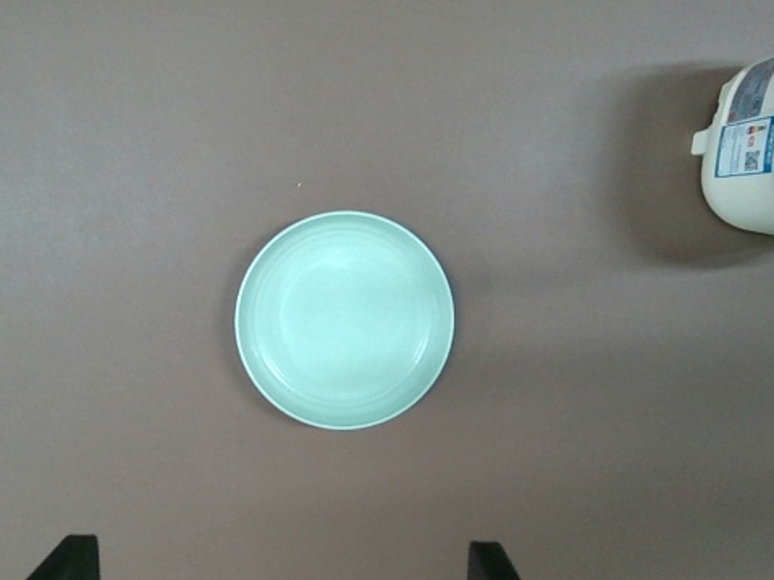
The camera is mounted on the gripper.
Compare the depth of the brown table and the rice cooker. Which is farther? the brown table
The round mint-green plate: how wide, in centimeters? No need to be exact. 19 centimeters
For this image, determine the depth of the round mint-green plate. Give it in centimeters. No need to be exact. 55 centimeters
